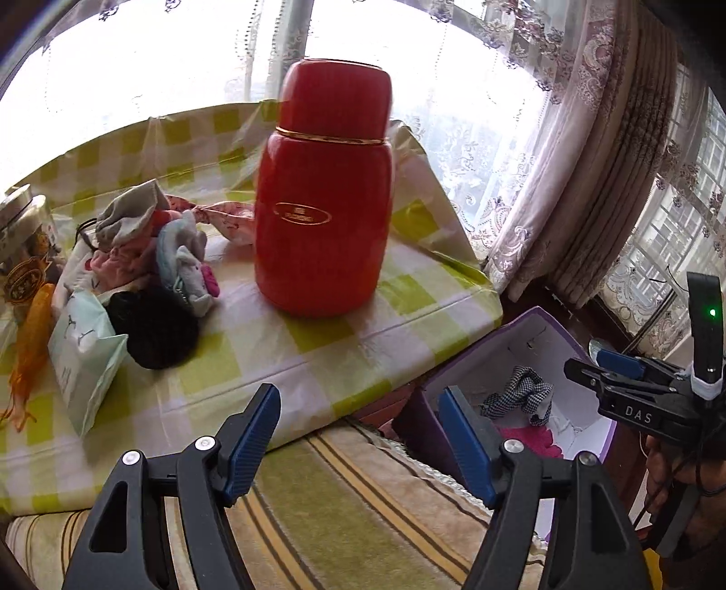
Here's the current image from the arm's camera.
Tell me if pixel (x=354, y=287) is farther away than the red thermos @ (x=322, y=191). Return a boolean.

True

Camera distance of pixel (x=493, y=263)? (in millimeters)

1198 millimeters.

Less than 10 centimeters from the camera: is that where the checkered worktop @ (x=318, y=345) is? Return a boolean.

False

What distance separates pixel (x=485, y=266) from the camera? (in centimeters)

127.2 centimeters.

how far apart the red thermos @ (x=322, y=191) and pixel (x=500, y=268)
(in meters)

1.183 meters.

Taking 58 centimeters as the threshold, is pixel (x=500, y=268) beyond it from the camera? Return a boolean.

True

